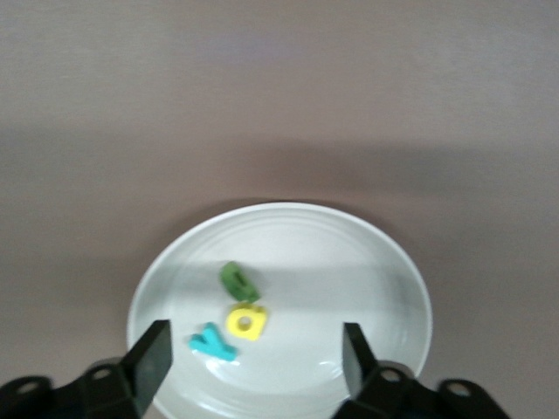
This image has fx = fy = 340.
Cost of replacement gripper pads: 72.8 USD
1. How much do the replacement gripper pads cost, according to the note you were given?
72.8 USD
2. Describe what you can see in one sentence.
Three small colourful letter-shaped pieces, one green, one yellow and one blue, lie on a round white plate on a plain greyish surface, with two black gripper fingers in the foreground.
3. If you measured from the camera, how much farther would the yellow letter at pixel (246,321) be than the spot at pixel (102,390), in centimeters?
That's about 13.8 cm.
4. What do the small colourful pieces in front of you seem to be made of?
They seem to be made of plastic.
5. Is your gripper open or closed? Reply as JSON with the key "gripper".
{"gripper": "open"}
